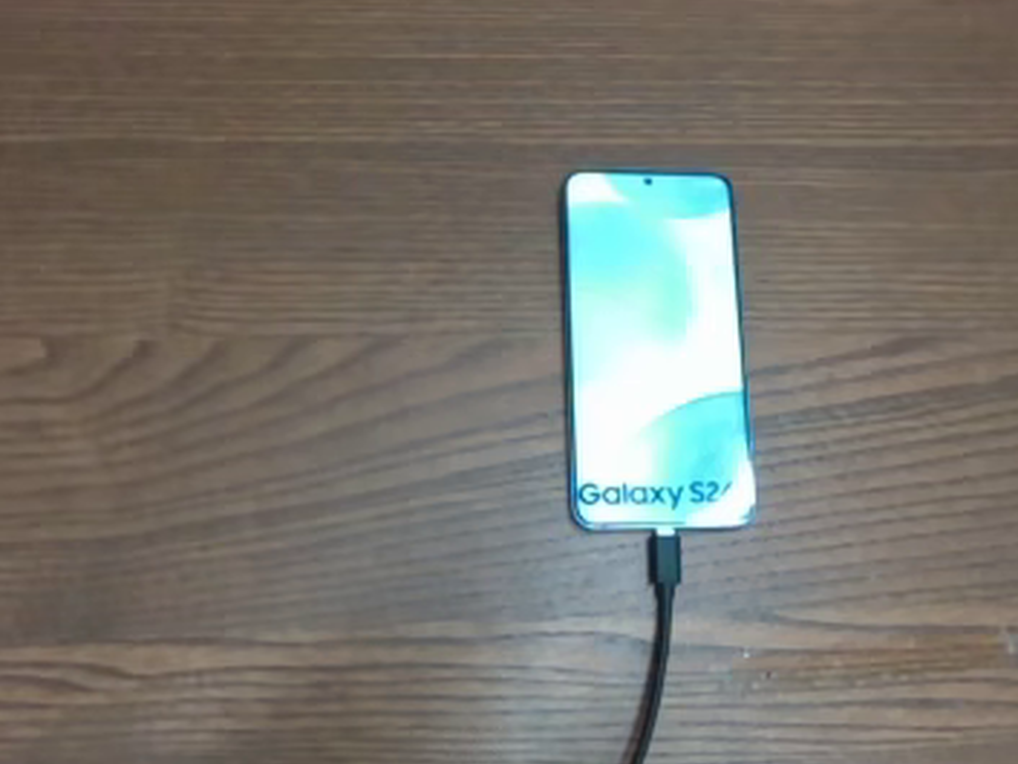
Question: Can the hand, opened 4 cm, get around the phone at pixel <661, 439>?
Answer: No

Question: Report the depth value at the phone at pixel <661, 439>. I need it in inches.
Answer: About 15.3 in

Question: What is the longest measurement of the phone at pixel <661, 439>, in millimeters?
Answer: About 156 mm

